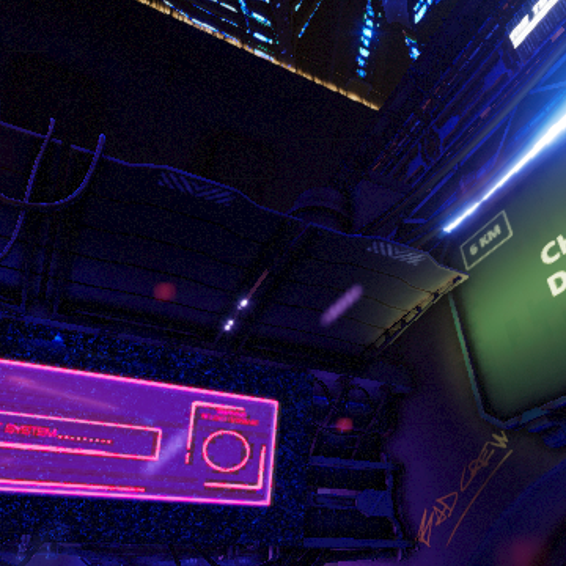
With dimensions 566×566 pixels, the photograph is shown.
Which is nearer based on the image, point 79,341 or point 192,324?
point 79,341

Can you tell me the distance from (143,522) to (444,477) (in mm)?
7918

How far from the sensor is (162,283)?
35.9 feet

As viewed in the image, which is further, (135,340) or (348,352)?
(348,352)

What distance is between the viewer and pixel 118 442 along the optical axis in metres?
10.4

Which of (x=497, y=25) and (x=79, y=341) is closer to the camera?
(x=79, y=341)

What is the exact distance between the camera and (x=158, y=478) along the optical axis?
10497 mm

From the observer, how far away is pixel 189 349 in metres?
12.2

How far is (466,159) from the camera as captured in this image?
52.8 ft

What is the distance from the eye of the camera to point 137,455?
10.5 meters

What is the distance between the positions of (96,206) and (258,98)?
69290mm

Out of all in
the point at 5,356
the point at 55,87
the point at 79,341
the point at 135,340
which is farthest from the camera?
the point at 55,87

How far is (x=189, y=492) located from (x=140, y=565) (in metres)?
3.24

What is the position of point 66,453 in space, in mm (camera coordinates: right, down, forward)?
(-4498, 3557, 9844)

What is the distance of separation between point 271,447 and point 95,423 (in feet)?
13.9

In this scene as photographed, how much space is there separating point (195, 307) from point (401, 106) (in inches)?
1497

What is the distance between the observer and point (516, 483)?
1112 centimetres

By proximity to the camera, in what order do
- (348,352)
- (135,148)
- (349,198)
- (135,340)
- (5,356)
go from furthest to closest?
(135,148)
(349,198)
(348,352)
(135,340)
(5,356)

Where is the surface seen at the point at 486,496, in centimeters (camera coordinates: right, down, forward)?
(495, 522, 1170)

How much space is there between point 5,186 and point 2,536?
21.3 ft

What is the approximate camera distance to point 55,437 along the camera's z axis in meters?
9.85

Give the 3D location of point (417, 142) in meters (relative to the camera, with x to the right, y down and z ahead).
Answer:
(10.65, -10.76, 43.18)

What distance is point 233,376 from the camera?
39.6 ft
